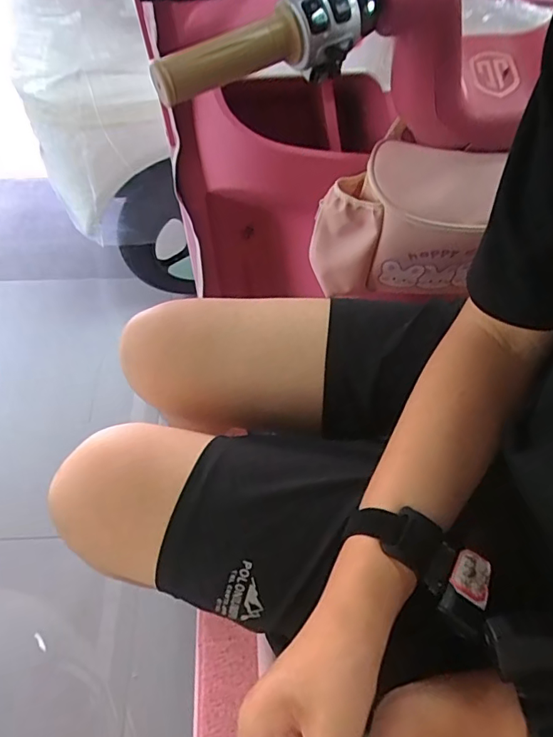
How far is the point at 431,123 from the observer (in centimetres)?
56.4

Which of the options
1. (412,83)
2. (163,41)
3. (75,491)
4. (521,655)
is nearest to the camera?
(521,655)

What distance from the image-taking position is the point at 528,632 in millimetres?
313

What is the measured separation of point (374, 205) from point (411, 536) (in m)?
0.441

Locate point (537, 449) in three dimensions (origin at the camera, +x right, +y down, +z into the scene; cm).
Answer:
(18.3, 5.7, 35.0)

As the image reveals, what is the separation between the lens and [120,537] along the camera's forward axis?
1.282 feet

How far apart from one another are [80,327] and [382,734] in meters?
1.334

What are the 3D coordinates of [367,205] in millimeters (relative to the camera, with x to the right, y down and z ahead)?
(117, -210, 643)

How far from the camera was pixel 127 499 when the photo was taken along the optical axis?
1.280ft

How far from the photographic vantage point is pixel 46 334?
4.653 feet

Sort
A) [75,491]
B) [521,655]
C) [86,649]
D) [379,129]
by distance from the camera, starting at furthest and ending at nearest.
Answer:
[86,649] > [379,129] > [75,491] > [521,655]

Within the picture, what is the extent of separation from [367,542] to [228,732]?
58.2cm

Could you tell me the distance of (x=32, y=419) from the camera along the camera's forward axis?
1327 millimetres

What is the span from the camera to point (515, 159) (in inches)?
14.22

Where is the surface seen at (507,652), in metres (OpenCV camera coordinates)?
(0.143, 0.175, 0.309)

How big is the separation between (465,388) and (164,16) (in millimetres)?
591

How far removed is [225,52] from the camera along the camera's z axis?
1.346 ft

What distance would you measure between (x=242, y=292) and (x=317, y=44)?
566mm

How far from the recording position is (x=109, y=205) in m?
1.175

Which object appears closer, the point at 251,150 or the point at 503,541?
the point at 503,541

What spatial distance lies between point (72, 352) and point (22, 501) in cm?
40.7

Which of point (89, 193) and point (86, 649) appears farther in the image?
point (86, 649)

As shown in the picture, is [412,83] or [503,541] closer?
[503,541]
